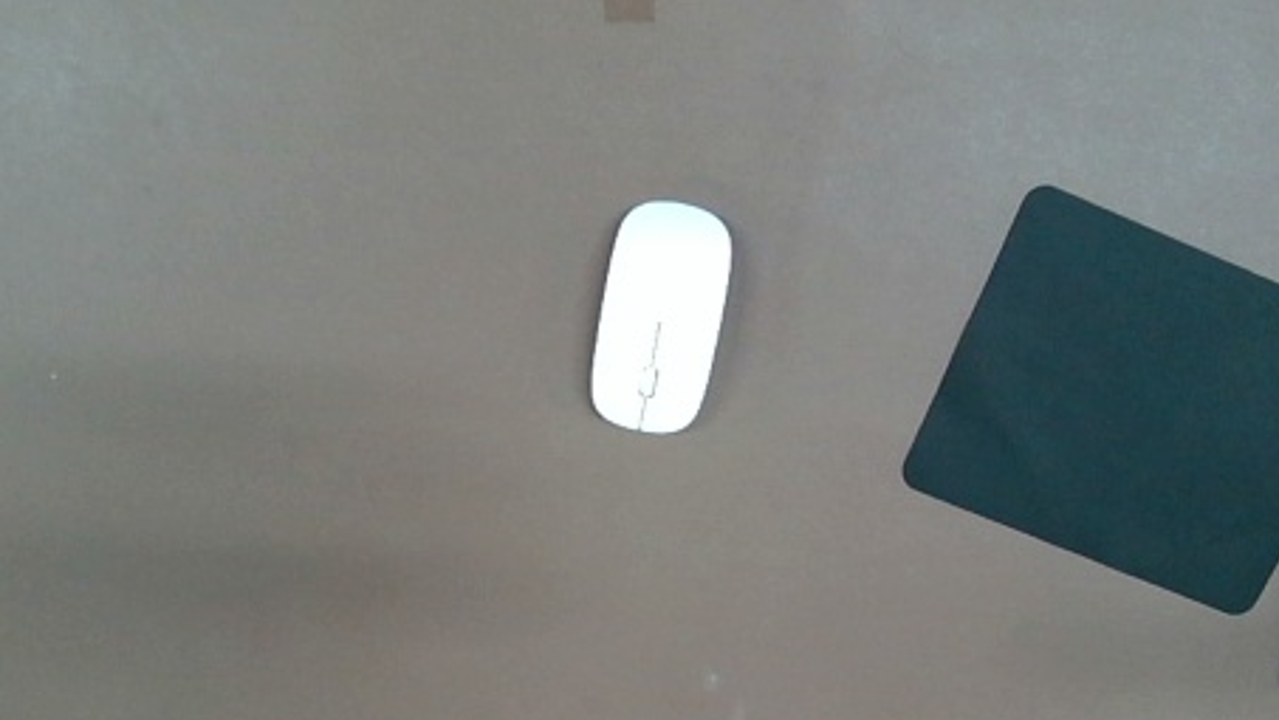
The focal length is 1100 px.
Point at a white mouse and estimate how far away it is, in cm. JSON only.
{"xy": [673, 249], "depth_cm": 52.4}
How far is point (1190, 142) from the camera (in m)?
0.524
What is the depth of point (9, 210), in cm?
53.9
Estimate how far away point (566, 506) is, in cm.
57.4
